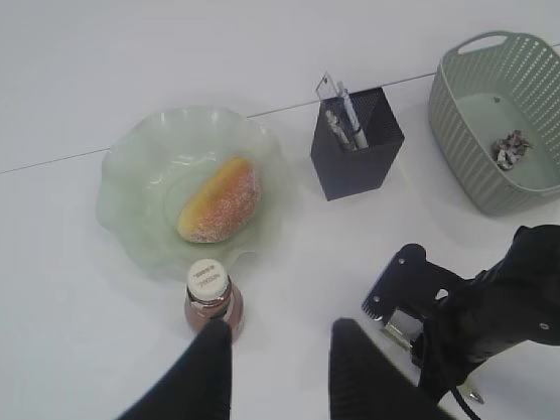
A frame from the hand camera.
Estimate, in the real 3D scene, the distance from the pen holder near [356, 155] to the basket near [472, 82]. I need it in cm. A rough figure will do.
Around 26 cm.
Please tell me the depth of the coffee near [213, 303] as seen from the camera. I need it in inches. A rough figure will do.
Estimated at 16 in.
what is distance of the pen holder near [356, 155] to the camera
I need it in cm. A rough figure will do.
52 cm from the camera.
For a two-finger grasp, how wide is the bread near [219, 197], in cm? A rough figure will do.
The bread near [219, 197]: about 6 cm.
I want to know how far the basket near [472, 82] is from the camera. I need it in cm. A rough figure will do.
Looks like 66 cm.
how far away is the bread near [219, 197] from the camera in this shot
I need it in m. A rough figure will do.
Roughly 0.54 m.
